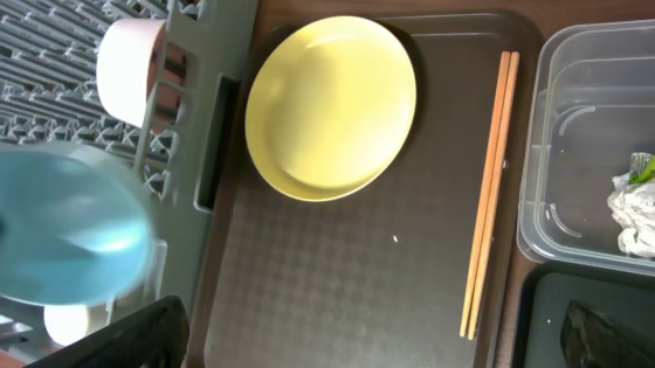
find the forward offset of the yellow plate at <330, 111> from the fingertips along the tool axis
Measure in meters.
That'd be 0.309 meters.
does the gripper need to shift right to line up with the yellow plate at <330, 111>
no
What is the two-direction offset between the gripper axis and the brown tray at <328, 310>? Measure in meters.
You'd move 0.040 meters to the left and 0.173 meters down.
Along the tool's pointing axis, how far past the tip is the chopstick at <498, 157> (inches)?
Roughly 8.8 inches ahead of the tips.
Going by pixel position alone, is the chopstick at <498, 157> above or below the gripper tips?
In the picture, the chopstick at <498, 157> is above the gripper tips.
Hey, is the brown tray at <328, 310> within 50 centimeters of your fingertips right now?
yes
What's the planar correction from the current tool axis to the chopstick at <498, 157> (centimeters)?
Aligning the claw with the chopstick at <498, 157> in the gripper's own frame takes 10.4 centimeters to the right and 3.1 centimeters down.
